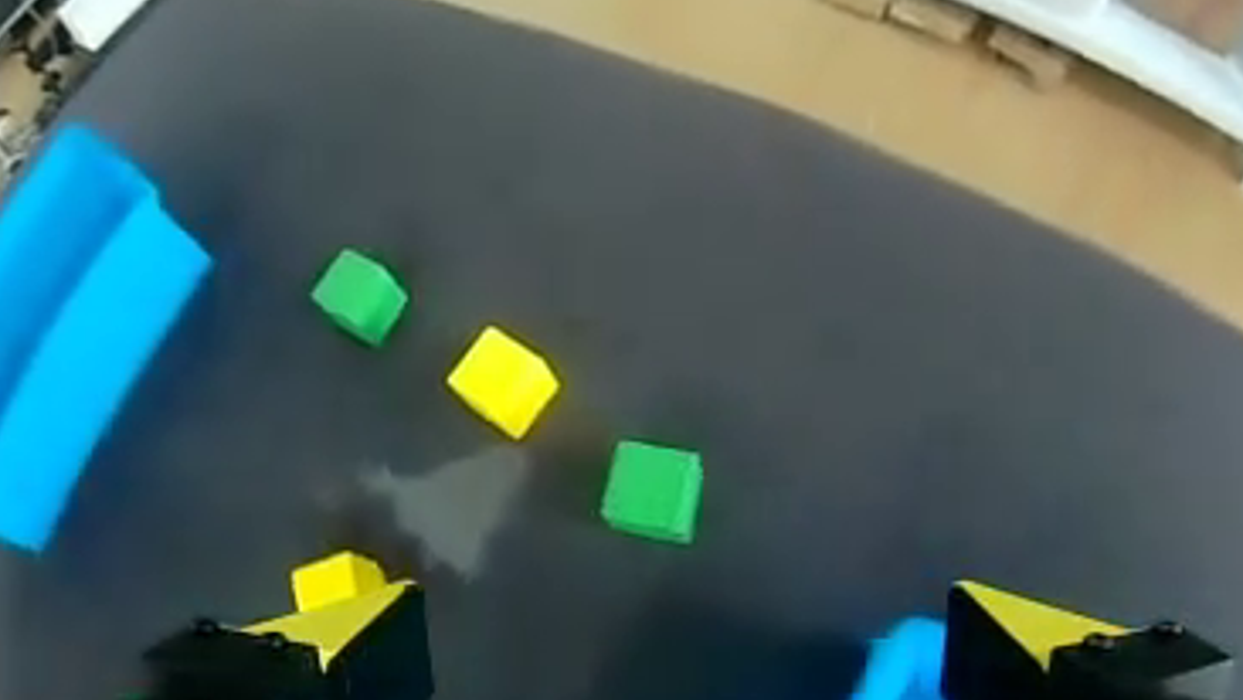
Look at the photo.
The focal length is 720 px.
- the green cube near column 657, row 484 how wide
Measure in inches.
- 1.3in.
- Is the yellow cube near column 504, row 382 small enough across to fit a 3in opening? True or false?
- True.
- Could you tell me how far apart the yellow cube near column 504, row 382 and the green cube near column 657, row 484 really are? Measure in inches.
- 2.9in.
